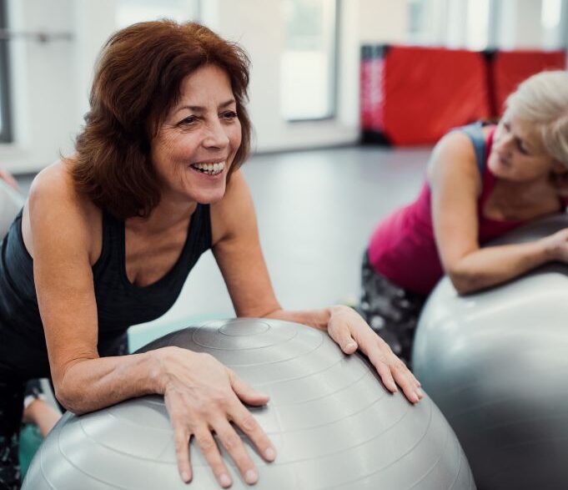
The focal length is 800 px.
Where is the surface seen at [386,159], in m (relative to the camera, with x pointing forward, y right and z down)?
(6.71, 0.86, -0.71)

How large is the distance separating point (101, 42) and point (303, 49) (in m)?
2.44

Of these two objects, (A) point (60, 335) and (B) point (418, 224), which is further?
(B) point (418, 224)

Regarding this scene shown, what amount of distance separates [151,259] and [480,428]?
2.38ft

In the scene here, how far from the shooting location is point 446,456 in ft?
3.78

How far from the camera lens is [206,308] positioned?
3090mm

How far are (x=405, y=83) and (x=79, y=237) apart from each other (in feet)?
21.5

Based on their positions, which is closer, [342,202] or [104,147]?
[104,147]

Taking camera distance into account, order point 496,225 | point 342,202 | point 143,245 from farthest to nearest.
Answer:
point 342,202 > point 496,225 > point 143,245

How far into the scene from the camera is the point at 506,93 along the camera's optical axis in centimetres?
827

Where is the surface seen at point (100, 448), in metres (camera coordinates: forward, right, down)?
(1.05, -0.24, 0.27)

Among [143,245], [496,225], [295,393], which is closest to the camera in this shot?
[295,393]

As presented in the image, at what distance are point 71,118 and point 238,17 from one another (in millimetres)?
1697

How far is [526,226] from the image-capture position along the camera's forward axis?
190 centimetres

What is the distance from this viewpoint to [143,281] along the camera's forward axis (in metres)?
1.41

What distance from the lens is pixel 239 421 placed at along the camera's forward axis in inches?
39.8

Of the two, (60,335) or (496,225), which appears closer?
(60,335)

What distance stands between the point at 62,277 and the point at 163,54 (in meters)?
0.37

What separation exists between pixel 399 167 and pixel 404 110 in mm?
1459

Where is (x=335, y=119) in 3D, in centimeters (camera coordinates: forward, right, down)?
(773, 50, -121)

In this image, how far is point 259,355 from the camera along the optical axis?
1.16 metres

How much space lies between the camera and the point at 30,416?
78.1 inches

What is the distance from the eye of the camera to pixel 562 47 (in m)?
9.84
